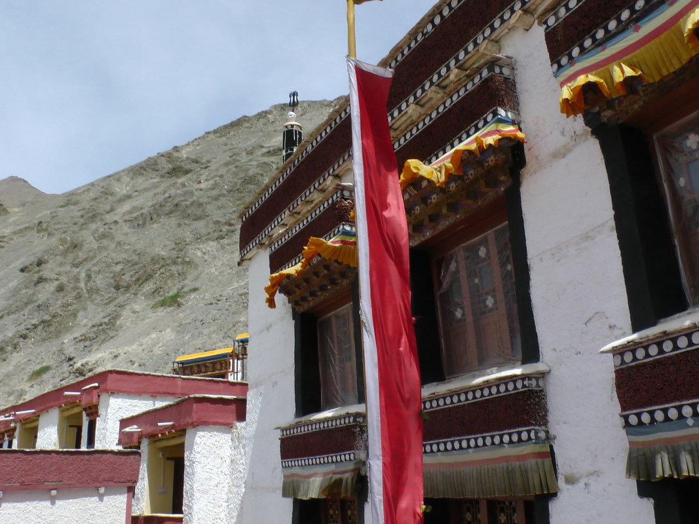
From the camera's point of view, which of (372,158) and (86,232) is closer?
(372,158)

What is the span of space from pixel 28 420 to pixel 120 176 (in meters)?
44.8

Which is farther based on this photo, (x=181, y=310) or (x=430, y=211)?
(x=181, y=310)

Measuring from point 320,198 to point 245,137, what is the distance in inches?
2390

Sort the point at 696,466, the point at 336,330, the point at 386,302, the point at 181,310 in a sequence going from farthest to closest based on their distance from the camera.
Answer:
the point at 181,310 → the point at 336,330 → the point at 386,302 → the point at 696,466

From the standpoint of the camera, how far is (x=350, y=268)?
7.00 m

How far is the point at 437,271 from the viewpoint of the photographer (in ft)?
19.9

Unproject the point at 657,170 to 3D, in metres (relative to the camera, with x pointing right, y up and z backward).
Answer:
(1.96, 0.58, -4.11)

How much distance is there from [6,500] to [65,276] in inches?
1496

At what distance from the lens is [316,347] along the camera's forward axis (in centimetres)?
817

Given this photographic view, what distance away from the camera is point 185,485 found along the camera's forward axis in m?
10.3

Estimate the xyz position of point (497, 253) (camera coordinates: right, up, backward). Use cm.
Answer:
(122, 7, -537)

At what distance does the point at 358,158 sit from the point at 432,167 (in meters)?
1.33

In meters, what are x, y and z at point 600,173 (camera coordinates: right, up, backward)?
(1.67, 0.59, -4.33)

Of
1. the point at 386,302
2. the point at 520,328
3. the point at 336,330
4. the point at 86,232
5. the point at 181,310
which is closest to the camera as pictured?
the point at 386,302

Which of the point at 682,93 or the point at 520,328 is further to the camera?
the point at 520,328

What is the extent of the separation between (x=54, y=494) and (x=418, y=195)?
7.72 m

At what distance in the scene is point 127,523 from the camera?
10.3 m

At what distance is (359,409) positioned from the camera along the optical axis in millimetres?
6511

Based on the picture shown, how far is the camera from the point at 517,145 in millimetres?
5020

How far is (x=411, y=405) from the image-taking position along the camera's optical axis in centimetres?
368

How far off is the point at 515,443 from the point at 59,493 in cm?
801

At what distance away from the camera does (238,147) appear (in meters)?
61.7
